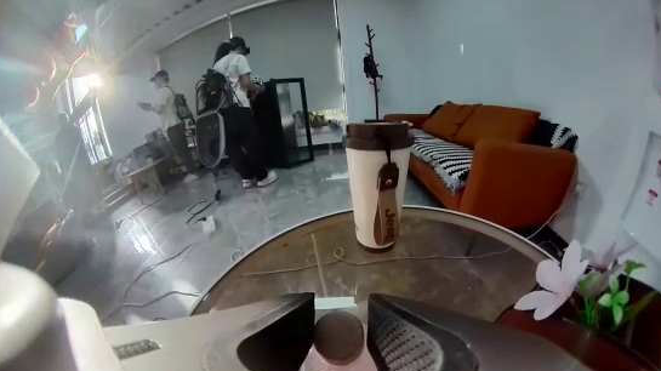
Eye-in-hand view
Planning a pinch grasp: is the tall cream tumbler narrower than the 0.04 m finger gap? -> No.
